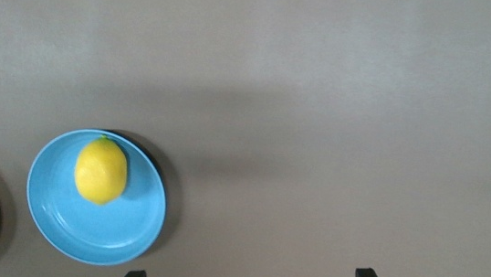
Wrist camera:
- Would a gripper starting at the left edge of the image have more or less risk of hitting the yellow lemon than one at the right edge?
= more
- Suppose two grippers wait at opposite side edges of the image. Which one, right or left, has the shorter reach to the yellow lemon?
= left
